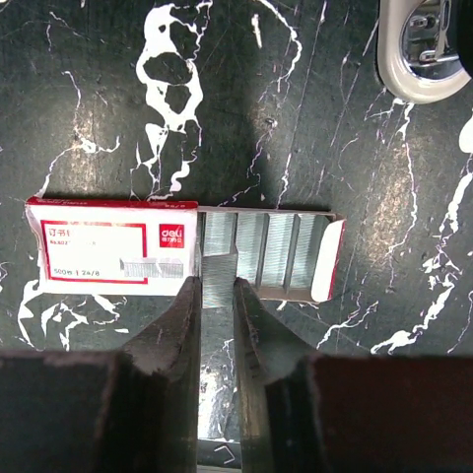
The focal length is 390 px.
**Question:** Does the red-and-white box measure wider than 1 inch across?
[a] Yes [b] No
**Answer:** a

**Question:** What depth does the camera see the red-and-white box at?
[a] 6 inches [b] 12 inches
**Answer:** a

